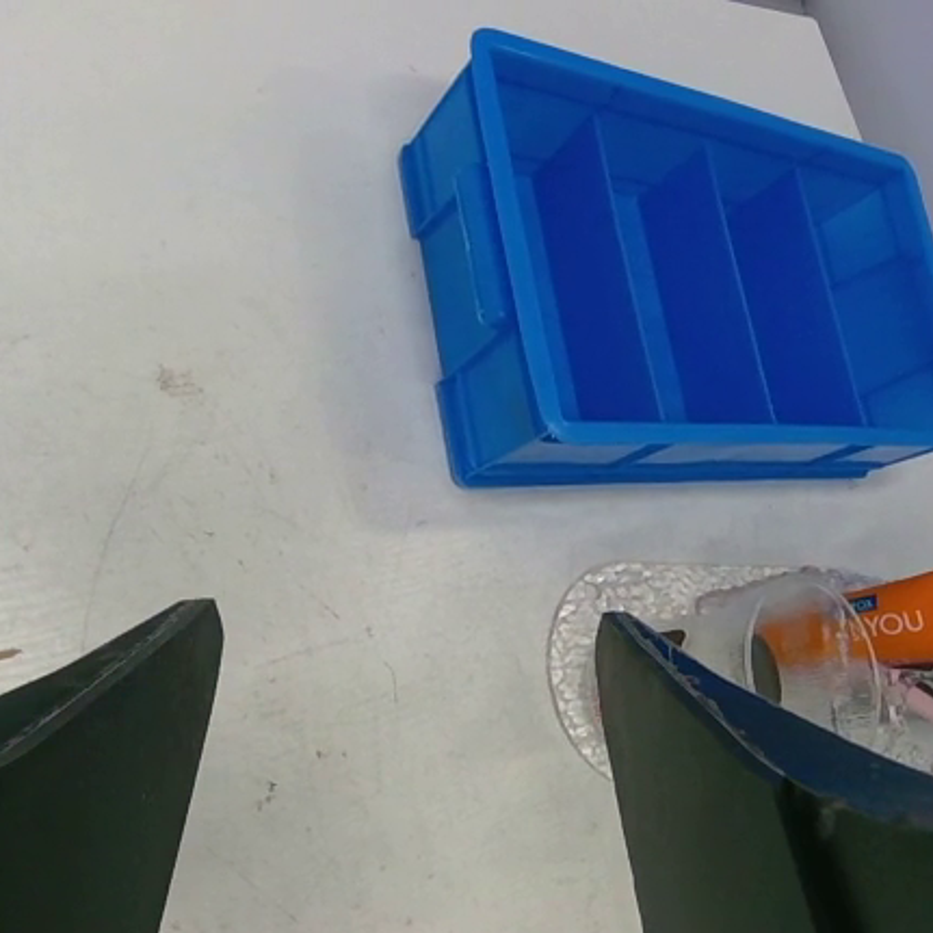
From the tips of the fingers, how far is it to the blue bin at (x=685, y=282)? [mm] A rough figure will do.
About 414 millimetres
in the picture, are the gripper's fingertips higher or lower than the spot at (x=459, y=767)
Higher
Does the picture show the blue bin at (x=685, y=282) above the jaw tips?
Yes
